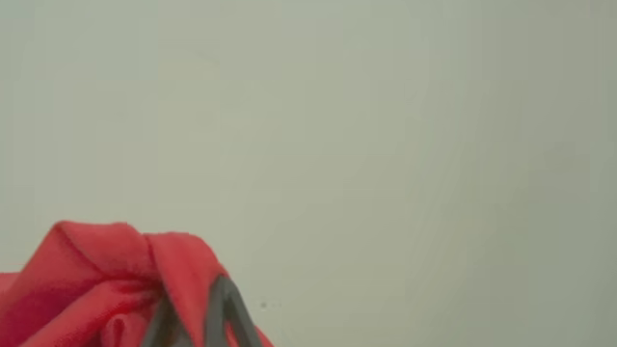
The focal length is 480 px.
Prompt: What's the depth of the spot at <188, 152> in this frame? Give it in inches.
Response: The spot at <188, 152> sits about 22.4 inches away.

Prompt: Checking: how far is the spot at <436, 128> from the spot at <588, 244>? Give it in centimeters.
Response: roughly 36.1 centimeters

